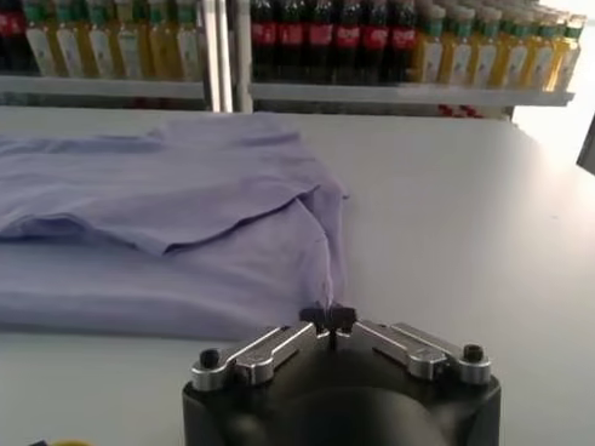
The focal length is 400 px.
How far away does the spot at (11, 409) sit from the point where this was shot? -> I'd estimate 19.4 centimetres.
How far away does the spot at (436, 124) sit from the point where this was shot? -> I'd estimate 56.6 centimetres.
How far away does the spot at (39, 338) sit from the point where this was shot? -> I'd estimate 23.0 centimetres.
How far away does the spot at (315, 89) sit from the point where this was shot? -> I'd estimate 104.5 centimetres.
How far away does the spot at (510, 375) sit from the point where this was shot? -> I'd estimate 21.0 centimetres.
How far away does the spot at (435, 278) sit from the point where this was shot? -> I'd estimate 27.9 centimetres.
